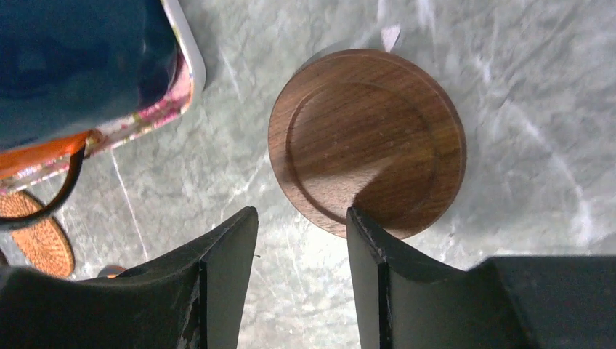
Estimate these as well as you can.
- Range to pixel 23,198, in inches?
- approx. 12.1 inches
- Range to pixel 126,207, in inches?
- approx. 9.7 inches
- Range to pixel 244,245, in inches?
- approx. 4.8 inches
